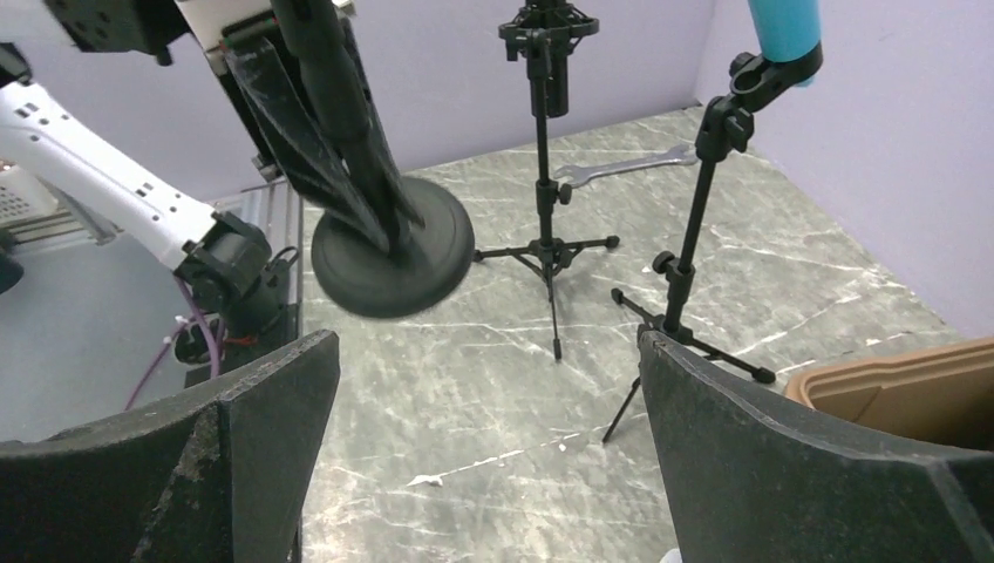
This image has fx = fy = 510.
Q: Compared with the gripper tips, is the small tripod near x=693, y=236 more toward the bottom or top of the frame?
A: The small tripod near x=693, y=236 is nearer the top of the frame than the gripper tips.
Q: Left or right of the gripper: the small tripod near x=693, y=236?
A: I'd say right.
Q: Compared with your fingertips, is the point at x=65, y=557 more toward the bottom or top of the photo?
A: The point at x=65, y=557 is closer to the bottom edge than the fingertips.
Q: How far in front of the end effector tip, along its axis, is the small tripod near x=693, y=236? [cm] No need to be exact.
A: Roughly 20 cm.
